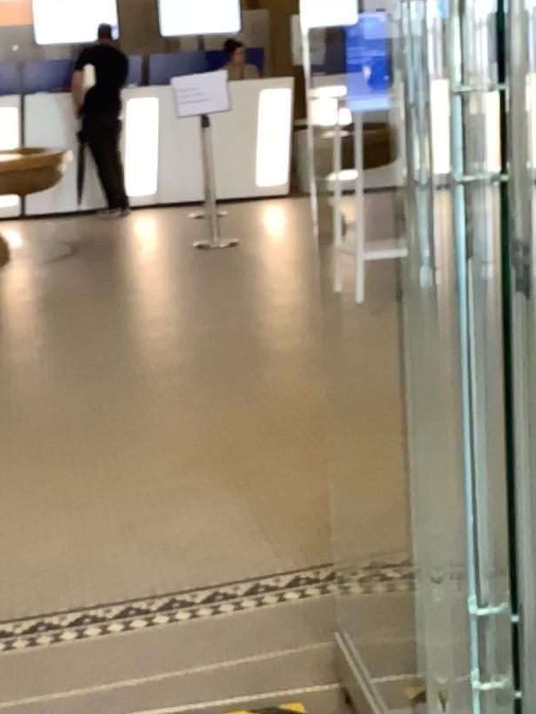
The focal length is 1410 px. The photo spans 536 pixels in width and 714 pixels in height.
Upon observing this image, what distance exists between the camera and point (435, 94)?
1968 mm

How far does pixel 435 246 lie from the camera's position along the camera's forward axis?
2009mm

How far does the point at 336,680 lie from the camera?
11.1 feet

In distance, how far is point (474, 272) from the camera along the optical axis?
1999 millimetres

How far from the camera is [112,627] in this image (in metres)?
3.77

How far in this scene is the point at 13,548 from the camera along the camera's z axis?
173 inches

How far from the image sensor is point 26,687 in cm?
345

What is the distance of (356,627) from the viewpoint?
368 centimetres
